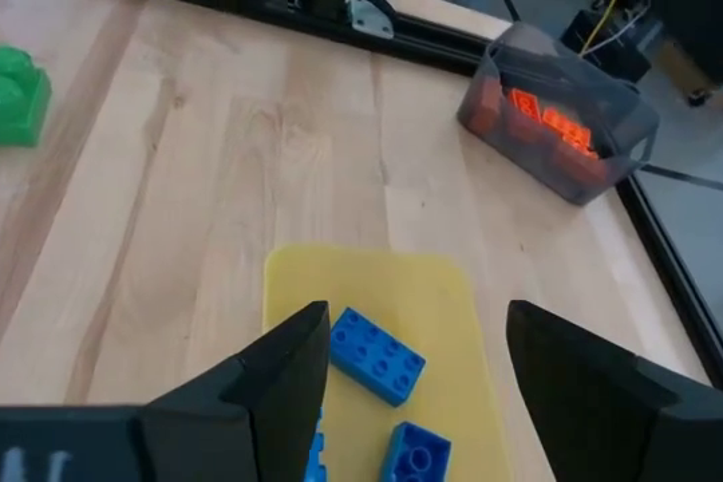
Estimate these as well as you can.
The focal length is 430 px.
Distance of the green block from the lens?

It's roughly 27.6 cm from the lens.

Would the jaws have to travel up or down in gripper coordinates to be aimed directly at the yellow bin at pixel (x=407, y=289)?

Shift down.

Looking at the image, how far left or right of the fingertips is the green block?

It's 24.5 cm to the left.

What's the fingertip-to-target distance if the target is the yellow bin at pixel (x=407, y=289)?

19.0 cm in a straight line.

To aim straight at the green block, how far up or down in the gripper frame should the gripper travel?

Jog 5.0 cm up.

